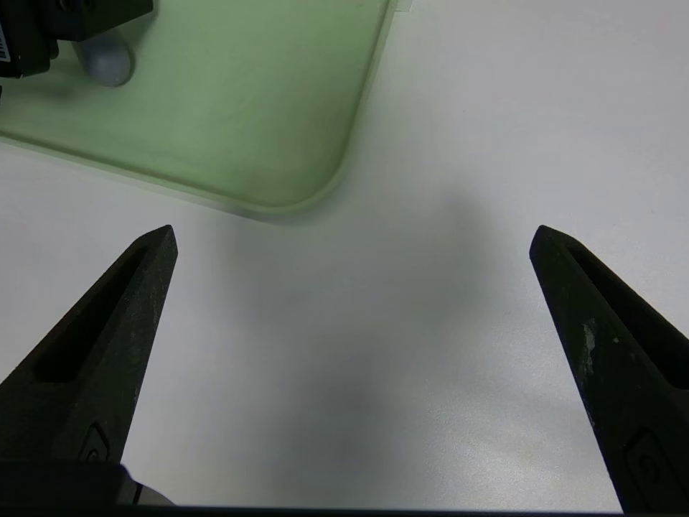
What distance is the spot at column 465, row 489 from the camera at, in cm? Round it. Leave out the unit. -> 20
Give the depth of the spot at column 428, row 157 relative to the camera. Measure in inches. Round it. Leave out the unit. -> 8
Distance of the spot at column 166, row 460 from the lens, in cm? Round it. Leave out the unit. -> 22
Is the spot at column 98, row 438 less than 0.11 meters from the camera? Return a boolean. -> True
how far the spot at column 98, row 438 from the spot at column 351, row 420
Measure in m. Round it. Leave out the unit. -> 0.15
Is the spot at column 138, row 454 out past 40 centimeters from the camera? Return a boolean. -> False
